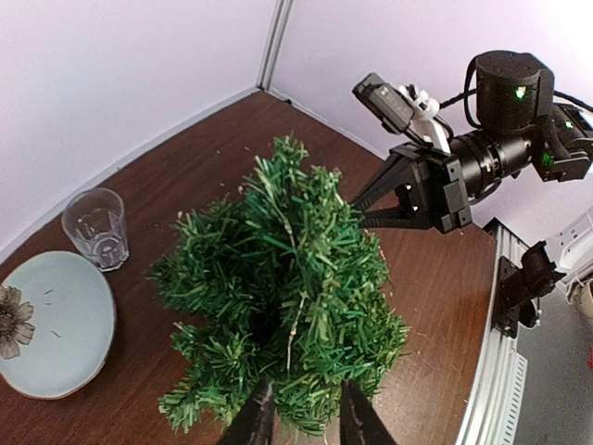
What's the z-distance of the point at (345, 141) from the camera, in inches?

27.4 inches.

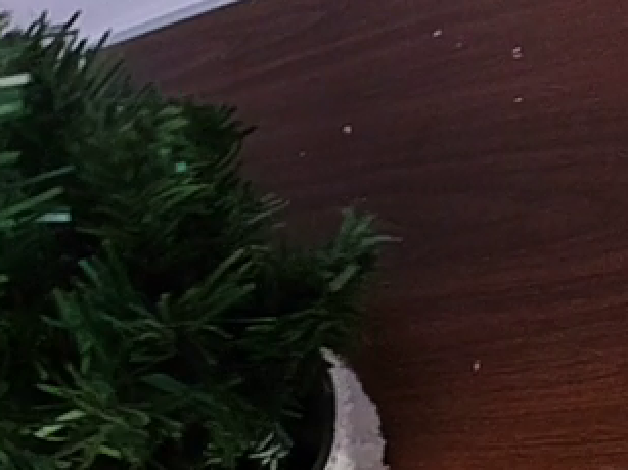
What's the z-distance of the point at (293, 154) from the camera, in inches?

17.0 inches.

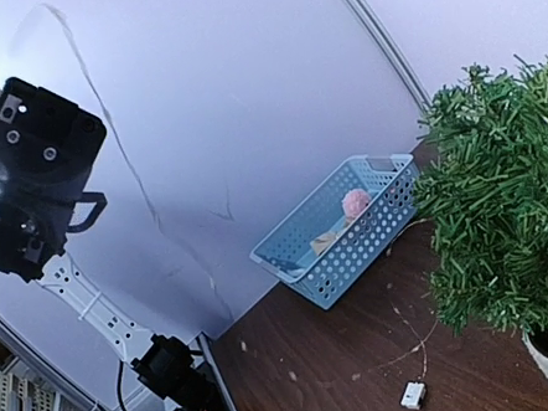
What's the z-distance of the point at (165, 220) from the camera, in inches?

31.2 inches.

